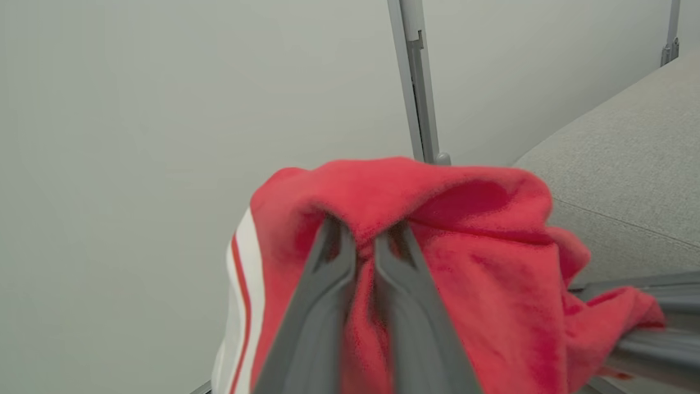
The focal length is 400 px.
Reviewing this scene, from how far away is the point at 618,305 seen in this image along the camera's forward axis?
10.6 cm

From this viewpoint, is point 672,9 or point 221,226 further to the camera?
point 672,9

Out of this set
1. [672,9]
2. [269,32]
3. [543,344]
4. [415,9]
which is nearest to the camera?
[543,344]

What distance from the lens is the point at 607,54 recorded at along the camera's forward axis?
1.09 m

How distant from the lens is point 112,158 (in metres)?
0.53

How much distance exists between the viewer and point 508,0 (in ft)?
2.68

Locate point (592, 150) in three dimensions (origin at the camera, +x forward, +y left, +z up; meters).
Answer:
(0.507, -0.321, 0.061)

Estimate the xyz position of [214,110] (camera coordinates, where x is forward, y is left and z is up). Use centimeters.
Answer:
(57.4, 19.1, 12.3)

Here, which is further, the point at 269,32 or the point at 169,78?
the point at 269,32

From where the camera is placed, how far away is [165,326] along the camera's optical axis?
2.087ft

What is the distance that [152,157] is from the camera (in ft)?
1.80

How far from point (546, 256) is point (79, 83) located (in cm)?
55.5

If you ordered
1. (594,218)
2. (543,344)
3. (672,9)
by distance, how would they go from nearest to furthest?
(543,344) < (594,218) < (672,9)

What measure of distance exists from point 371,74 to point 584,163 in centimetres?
37.5

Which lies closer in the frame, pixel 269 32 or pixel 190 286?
pixel 269 32

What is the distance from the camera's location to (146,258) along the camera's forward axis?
588 millimetres

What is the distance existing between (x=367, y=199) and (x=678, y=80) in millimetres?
783

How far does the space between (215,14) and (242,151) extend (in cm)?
19.3

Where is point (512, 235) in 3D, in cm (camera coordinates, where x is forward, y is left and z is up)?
(9.5, -4.0, -0.9)

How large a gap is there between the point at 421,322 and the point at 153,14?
557 mm

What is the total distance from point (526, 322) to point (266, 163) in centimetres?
58.3

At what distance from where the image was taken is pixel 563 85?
40.30 inches

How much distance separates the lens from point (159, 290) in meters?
0.61
